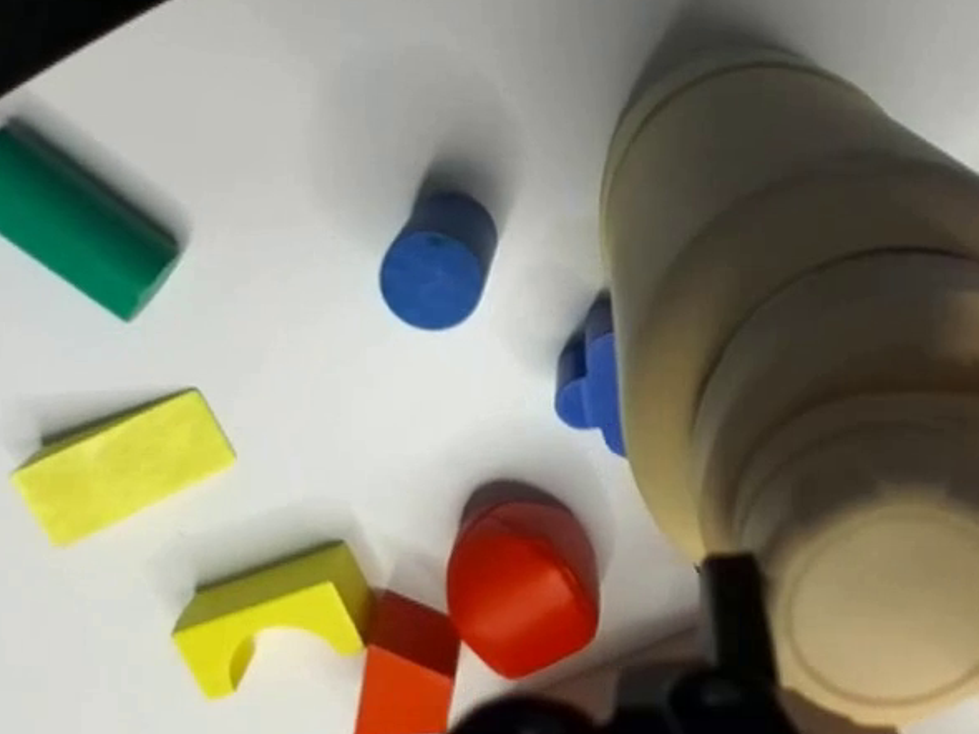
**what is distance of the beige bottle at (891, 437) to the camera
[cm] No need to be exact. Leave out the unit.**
16

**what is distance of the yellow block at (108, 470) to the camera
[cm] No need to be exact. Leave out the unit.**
43

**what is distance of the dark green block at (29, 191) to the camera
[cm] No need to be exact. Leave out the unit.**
37

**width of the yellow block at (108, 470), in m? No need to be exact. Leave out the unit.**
0.03

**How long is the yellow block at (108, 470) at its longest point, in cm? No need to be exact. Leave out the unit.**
7

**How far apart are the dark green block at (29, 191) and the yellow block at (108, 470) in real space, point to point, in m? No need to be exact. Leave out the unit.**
0.10

